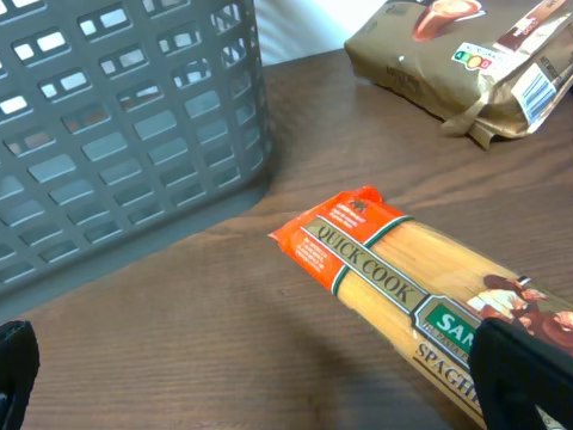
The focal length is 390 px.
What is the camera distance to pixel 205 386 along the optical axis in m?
0.242

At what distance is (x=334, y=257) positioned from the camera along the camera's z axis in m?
0.260

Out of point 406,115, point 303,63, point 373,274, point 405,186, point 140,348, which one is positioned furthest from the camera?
point 303,63

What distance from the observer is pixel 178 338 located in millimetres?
270

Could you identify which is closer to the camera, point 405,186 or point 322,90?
point 405,186

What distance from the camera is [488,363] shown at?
0.092 m

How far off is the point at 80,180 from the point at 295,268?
170 mm

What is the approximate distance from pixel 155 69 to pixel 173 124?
43 mm

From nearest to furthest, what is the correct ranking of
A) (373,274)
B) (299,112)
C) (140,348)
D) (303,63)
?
(373,274) < (140,348) < (299,112) < (303,63)

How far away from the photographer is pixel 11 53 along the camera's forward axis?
0.185 m

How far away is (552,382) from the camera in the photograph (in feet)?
0.241

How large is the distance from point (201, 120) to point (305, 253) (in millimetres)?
119

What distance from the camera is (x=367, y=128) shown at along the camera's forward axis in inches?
16.14

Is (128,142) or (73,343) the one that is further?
(73,343)

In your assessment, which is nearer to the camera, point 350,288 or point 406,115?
point 350,288

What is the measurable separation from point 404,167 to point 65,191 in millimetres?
278

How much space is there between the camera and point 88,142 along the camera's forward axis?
238mm

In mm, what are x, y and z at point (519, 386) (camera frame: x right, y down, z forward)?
(47, 35, 82)

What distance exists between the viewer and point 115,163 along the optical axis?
25.6 cm

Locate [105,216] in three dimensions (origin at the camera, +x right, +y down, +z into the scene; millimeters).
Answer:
(-137, 1, 284)

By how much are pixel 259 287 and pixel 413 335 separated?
11.6cm

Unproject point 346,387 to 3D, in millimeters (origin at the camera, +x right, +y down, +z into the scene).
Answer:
(35, 100, 227)

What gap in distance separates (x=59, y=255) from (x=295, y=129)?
0.270 m
